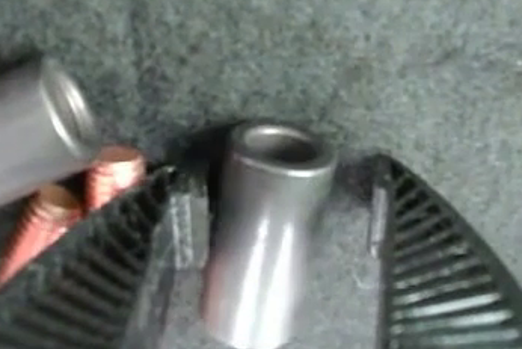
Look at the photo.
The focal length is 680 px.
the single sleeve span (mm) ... 41
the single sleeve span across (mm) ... 17
